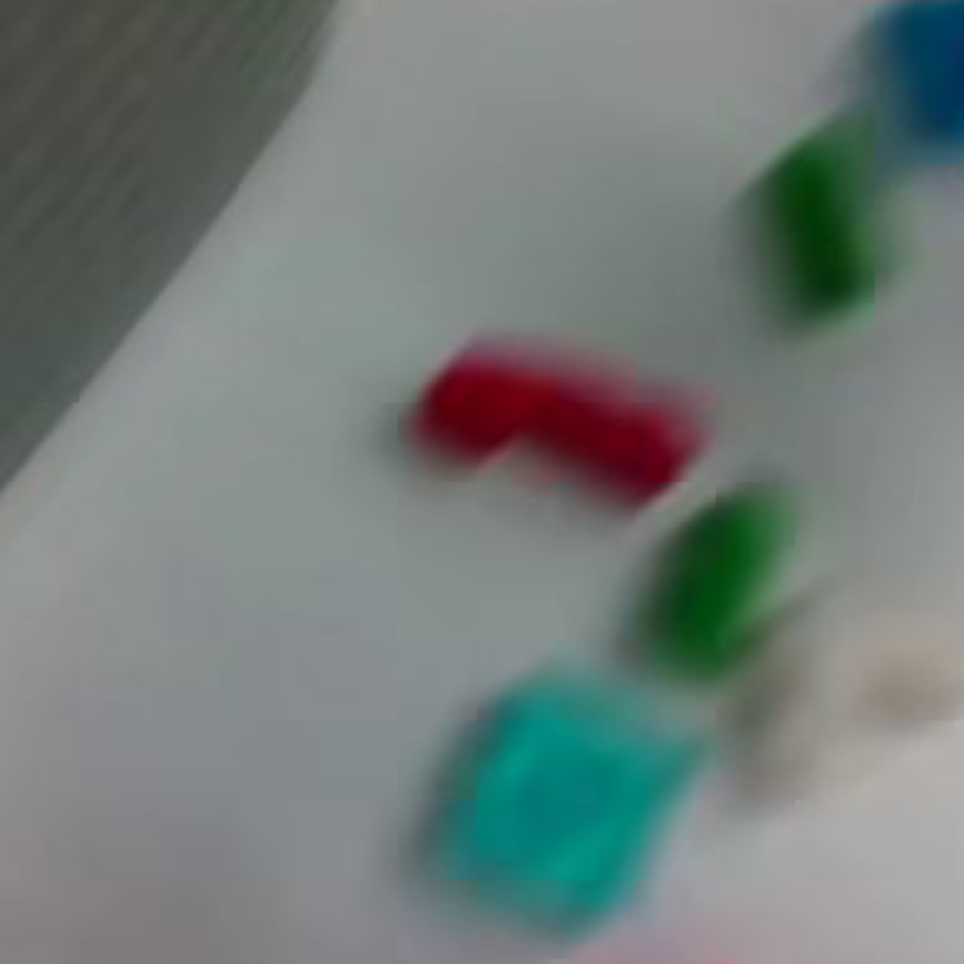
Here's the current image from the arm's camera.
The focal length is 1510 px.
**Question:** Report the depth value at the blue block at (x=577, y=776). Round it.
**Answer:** 25 centimetres

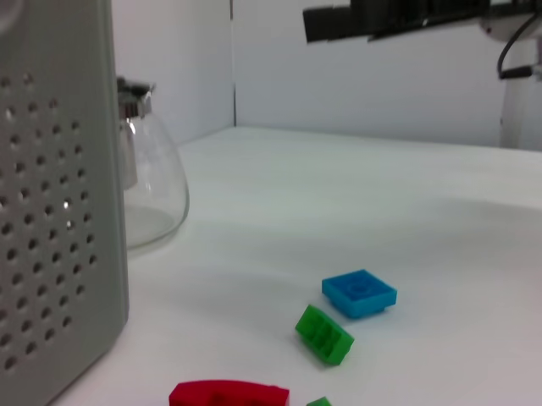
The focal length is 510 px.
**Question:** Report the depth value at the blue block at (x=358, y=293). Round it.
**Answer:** 30 centimetres

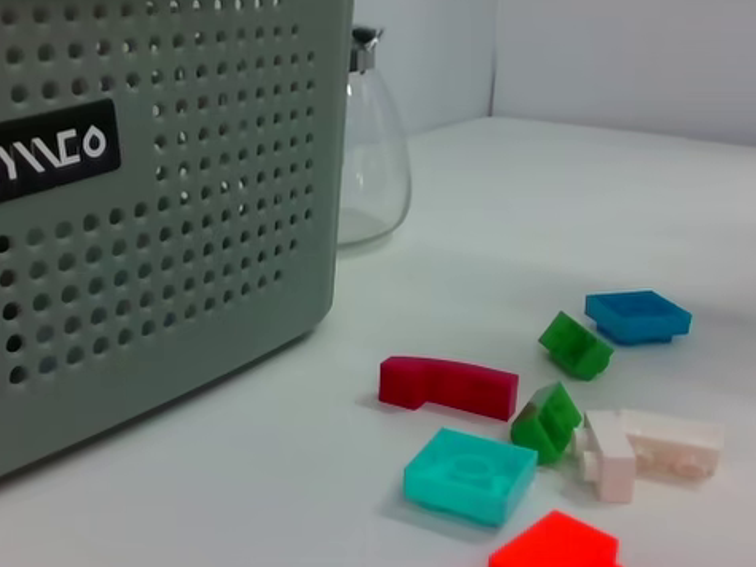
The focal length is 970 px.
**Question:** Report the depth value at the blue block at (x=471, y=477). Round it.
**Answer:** 29 centimetres

